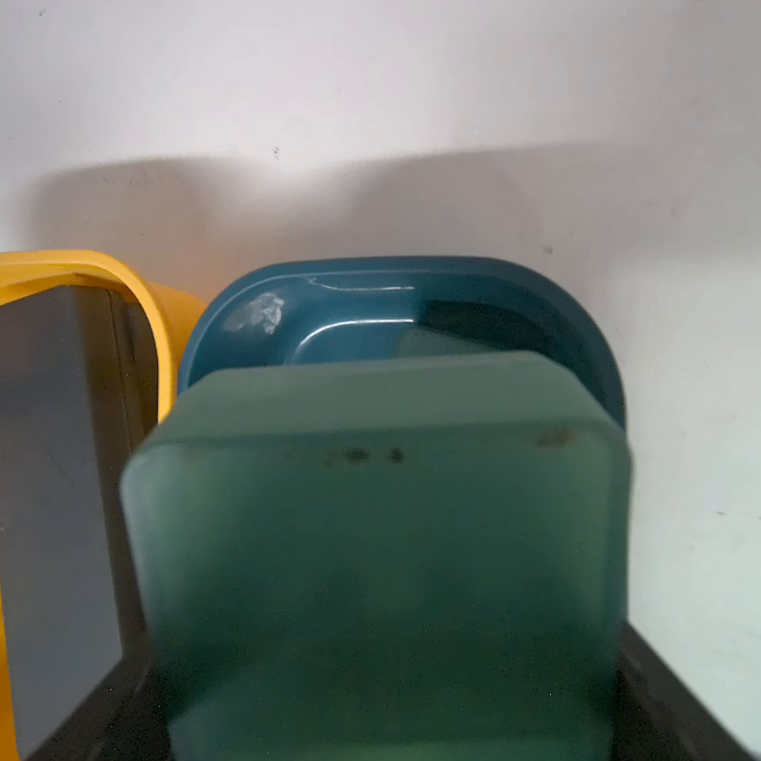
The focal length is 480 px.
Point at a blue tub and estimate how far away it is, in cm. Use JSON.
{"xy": [370, 273], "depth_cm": 17.2}
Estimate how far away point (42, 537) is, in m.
0.211
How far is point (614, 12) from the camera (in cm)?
21.3
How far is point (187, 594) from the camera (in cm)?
6.2
